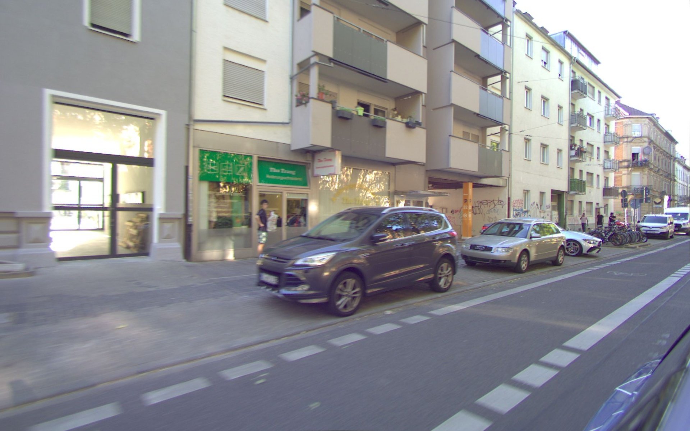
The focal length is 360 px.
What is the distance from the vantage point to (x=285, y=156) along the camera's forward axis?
39.6ft

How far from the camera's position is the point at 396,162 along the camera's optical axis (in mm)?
15573

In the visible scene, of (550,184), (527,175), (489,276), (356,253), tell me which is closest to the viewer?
(356,253)

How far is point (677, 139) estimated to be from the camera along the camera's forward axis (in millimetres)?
64692

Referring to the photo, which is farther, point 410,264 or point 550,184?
point 550,184

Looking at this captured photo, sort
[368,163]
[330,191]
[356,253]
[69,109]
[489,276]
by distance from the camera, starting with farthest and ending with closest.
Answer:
[368,163] > [330,191] > [69,109] > [489,276] > [356,253]

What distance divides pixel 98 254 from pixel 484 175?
19002 millimetres

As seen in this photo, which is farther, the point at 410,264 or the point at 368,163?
the point at 368,163

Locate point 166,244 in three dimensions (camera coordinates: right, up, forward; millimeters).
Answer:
(-4633, -855, 9516)

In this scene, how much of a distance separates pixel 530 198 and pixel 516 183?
8.46ft

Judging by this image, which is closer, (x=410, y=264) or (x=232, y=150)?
(x=410, y=264)

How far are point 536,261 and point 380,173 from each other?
699 cm

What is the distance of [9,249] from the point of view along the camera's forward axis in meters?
7.62

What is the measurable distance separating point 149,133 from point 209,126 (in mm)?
1802

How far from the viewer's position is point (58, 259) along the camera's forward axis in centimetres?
837

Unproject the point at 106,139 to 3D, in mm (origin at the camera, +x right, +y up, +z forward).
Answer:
(-9146, 2703, 13982)

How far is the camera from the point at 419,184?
16886 millimetres

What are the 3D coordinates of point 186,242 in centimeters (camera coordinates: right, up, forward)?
(-427, -85, 991)

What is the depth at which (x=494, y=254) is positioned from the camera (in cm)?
973

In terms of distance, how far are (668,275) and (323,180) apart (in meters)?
10.4

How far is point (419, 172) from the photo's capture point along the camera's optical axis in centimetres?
1690

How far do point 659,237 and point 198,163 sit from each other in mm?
30377

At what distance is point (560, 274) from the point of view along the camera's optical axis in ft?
31.5
